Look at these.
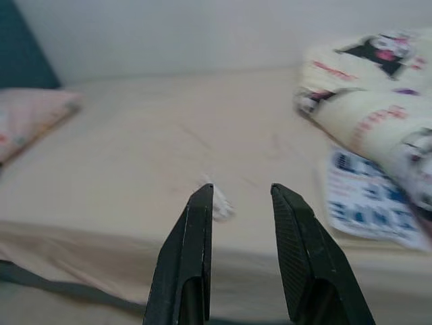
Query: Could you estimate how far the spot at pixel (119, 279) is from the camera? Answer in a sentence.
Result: The scene depth at the spot at pixel (119, 279) is 0.704 m.
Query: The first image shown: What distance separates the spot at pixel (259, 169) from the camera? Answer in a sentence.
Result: The range from the camera to the spot at pixel (259, 169) is 0.674 m.
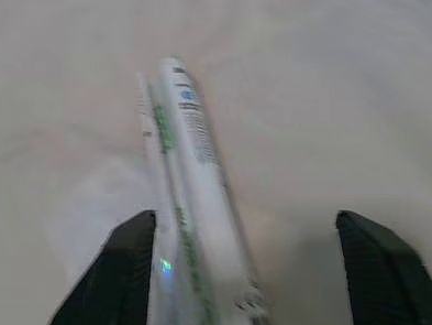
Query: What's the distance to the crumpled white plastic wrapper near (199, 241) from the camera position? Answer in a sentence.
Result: From the lens, the crumpled white plastic wrapper near (199, 241) is about 0.149 m away.
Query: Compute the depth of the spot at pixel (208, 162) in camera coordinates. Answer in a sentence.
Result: The image puts the spot at pixel (208, 162) at a depth of 0.167 m.
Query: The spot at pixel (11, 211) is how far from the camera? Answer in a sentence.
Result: From the viewpoint of this photo, the spot at pixel (11, 211) is 0.188 m away.
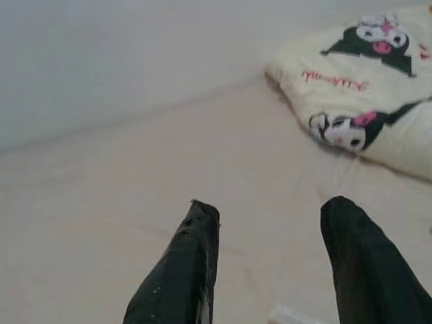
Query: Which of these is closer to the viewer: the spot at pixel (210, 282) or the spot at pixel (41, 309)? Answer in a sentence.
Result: For the spot at pixel (210, 282) versus the spot at pixel (41, 309), closer to the camera is the spot at pixel (210, 282).
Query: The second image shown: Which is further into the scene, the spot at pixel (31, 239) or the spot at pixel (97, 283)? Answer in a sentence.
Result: Depth comparison of the spot at pixel (31, 239) and the spot at pixel (97, 283): the farther is the spot at pixel (31, 239).
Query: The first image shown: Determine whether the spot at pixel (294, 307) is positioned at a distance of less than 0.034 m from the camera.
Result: no
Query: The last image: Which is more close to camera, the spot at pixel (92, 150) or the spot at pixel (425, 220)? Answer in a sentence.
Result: When the spot at pixel (92, 150) and the spot at pixel (425, 220) are compared by distance to the camera, the closer is the spot at pixel (425, 220).
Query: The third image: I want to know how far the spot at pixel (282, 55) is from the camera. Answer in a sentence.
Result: The camera sees the spot at pixel (282, 55) at a depth of 0.973 m.
